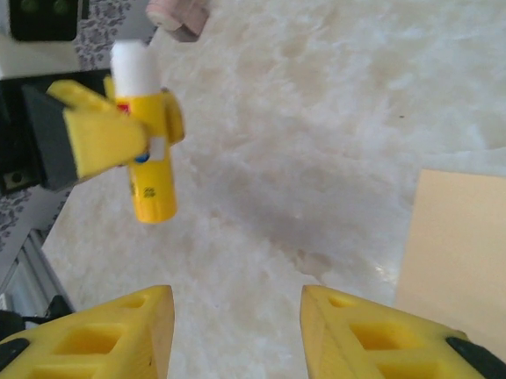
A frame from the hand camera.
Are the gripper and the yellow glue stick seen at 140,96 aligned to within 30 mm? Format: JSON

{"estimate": false}

